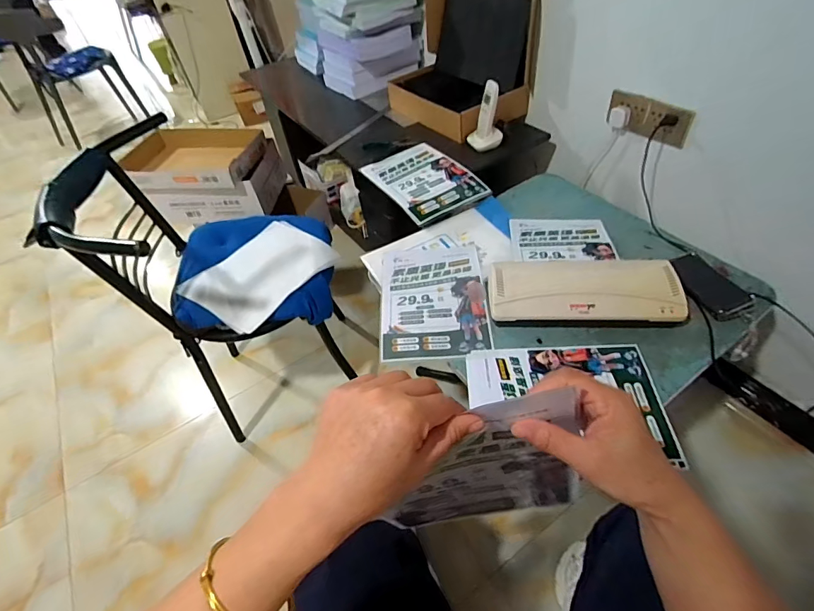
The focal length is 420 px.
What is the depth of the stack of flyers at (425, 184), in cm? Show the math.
Edge pixels: (359, 170), (491, 193)
True span across the line of sight ≈ 35.1 cm
Span in pixels = sqrt((491 - 359)^2 + (193 - 170)^2) = 134 px
Depth = focal length * true span / span in pixels = 420 * 35.1 / 134 = 110.0 cm
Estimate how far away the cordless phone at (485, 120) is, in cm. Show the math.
Edge pixels: (497, 82), (474, 149)
True span across the line of sight ≈ 18.7 cm
Span in pixels = sqrt((497 - 474)^2 + (149 - 82)^2) = 71 px
Depth = focal length * true span / span in pixels = 420 * 18.7 / 71 = 110.6 cm
